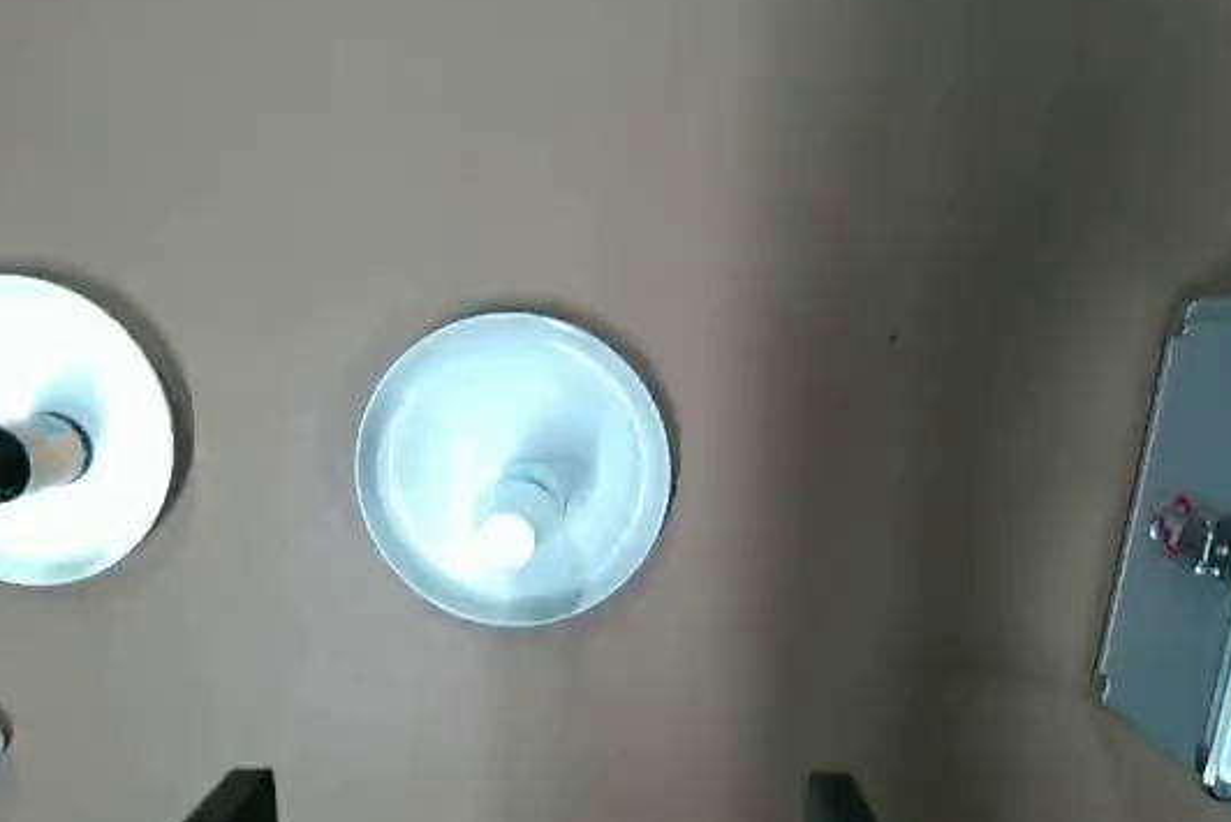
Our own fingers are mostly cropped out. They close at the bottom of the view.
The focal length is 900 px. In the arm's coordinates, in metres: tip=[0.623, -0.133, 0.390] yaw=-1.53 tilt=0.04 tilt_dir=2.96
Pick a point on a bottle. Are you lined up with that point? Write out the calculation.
Bottle: pixel (1, 461)
Spot straight below the gripper: (596, 477)
Offset right in the image ≈ -0.313 m
Offset up in the image ≈ 0.020 m
Image right, in the arm's axes = (cos(yaw), sin(yaw)) = (cos(-1.53), sin(-1.53)) = (0.041, -0.999)
Image up, in the arm's axes = (-sin(yaw), cos(yaw)) = (0.999, 0.041)
Move = offset right * image right + offset up * image up = -0.313 * (0.041, -0.999) + 0.020 * (0.999, 0.041) = (0.007, 0.314) m
Goal = tip + move = (0.623, -0.133) + (0.007, 0.314) = (0.630, 0.181) m
Length of the move = sqrt(0.007^2 + 0.314^2) = 0.314 m
Lined up (within 0.02 m)? 0.314 >= 0.02, so no
